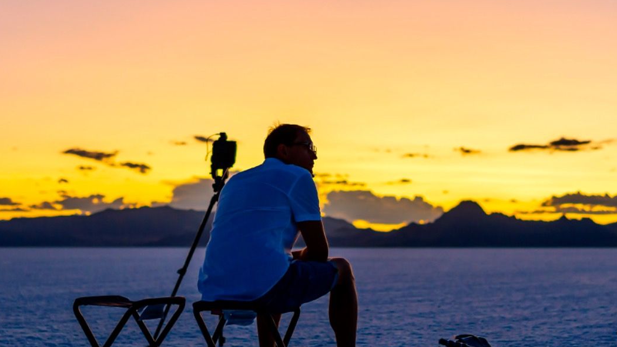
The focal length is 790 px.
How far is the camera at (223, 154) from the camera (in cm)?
631.2
